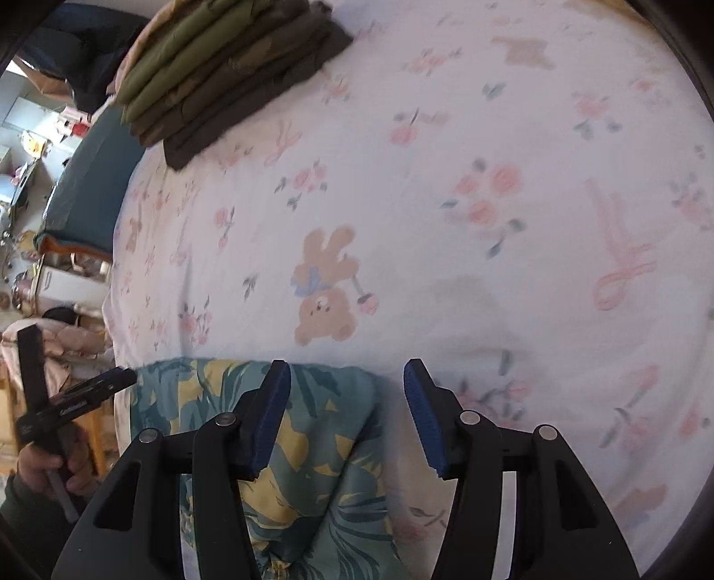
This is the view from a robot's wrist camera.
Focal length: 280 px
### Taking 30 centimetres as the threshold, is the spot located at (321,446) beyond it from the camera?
no

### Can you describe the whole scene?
A two-fingered black gripper is over a pale sheet printed with pink flowers, bows and teddy bears. A teal and yellow patterned cloth lies near the gripper, and a stack of folded fabric sits at the far edge. On the left, a hand holds another black device, with a cluttered room behind it.

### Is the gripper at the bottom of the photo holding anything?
No, its two fingers are open with nothing gripped between them.

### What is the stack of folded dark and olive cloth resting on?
It is resting on the pale sheet with the floral print.

